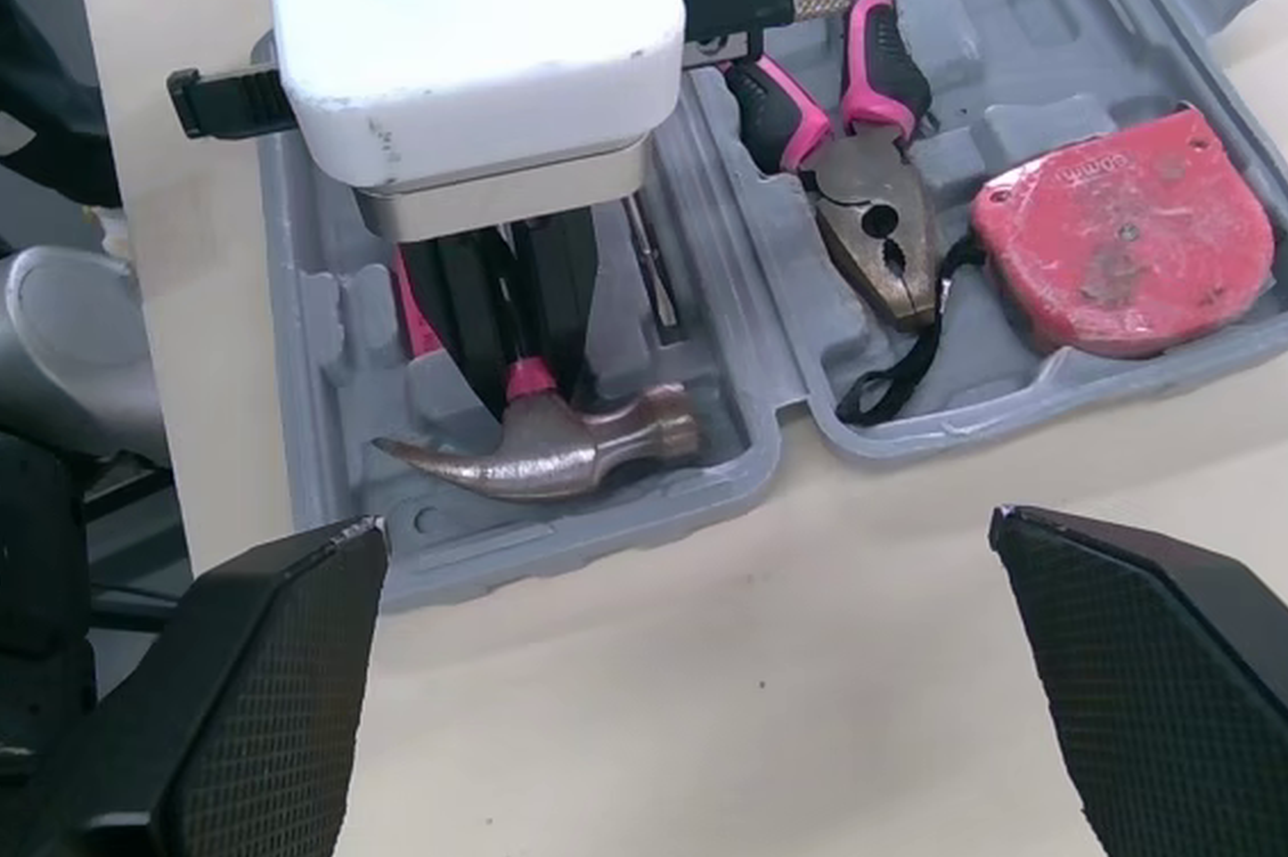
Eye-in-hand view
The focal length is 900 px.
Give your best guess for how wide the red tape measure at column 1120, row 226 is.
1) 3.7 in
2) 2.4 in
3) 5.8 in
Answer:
2
